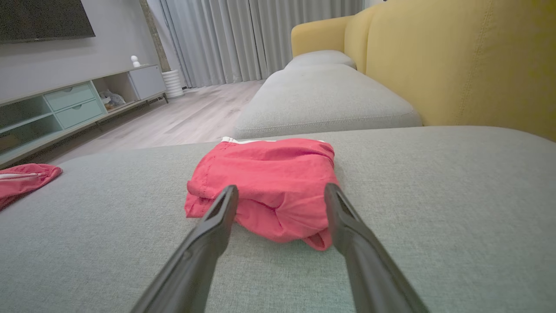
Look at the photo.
### Compare the spot at (145,14) with the garment at pixel (264,186): which one is closer to the camera?
garment at pixel (264,186)

### Give the depth of the spot at (109,140) relative to the camera. Answer in meters.
1.85

### The spot at (456,66) nearer to the lens than the spot at (254,70)? Reply YES or NO.
YES

### So how far away from us is the spot at (72,114) in this picture? Answer in meters.
1.75

